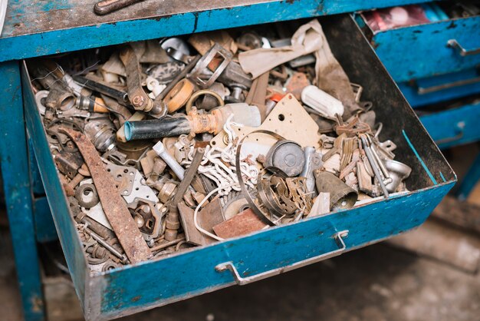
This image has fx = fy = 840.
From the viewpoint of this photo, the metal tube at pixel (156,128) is 1021 mm away.
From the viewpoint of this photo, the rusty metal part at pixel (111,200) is 994 mm away.
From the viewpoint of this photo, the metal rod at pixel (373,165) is 1055 mm away.
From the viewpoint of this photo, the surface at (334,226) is 955 mm away.
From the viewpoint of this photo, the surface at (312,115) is 1134 mm away.
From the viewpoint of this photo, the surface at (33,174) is 1114 mm away.
